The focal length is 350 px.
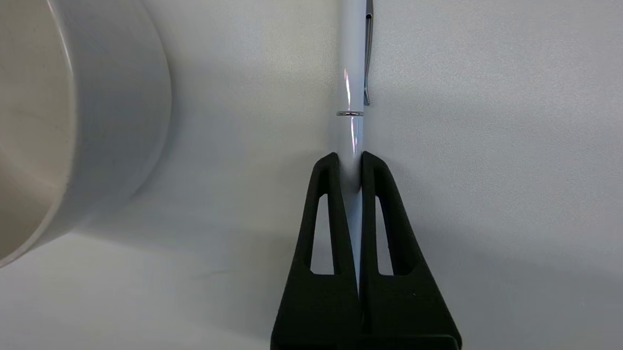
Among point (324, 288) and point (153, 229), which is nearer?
point (324, 288)

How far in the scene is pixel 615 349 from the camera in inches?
5.76

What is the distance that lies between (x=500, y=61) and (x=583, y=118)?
4.0cm

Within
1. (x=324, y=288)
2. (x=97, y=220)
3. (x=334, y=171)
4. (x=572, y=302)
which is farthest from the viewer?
(x=97, y=220)

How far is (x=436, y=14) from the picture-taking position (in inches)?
5.47

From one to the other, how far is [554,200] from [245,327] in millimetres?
152

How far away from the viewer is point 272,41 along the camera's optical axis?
149 mm

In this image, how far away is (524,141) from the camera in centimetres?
14.0

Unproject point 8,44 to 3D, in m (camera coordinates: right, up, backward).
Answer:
(-0.129, 0.055, -0.149)

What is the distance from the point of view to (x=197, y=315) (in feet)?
0.568

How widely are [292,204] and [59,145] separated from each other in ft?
0.353

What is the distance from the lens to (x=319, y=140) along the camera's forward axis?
0.152 meters

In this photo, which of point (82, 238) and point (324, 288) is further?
point (82, 238)

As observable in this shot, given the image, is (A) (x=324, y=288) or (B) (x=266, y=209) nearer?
(A) (x=324, y=288)

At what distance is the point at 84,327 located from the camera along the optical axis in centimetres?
18.4

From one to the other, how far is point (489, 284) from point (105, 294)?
190 millimetres

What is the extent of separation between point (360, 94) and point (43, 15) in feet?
0.459

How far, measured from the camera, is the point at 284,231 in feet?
0.526

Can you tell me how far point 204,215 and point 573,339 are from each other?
0.575 feet

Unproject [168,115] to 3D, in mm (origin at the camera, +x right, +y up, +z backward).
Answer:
(-61, 25, -147)

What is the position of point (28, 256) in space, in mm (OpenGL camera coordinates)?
(-150, -43, -182)

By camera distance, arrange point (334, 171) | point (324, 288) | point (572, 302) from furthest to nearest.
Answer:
point (572, 302) > point (334, 171) > point (324, 288)

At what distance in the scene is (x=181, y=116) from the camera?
0.159 m
